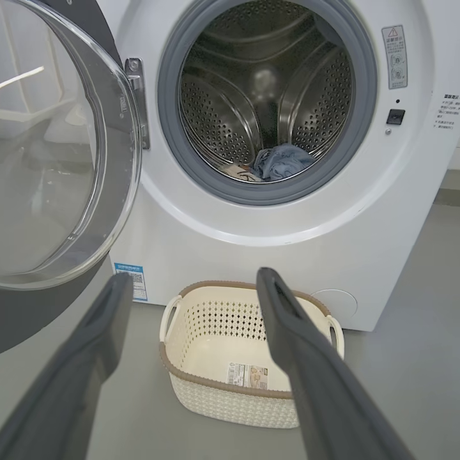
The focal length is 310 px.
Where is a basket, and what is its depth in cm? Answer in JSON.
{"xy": [214, 352], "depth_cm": 60.6}
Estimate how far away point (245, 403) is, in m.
0.41
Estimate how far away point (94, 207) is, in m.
0.39
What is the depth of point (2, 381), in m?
0.55
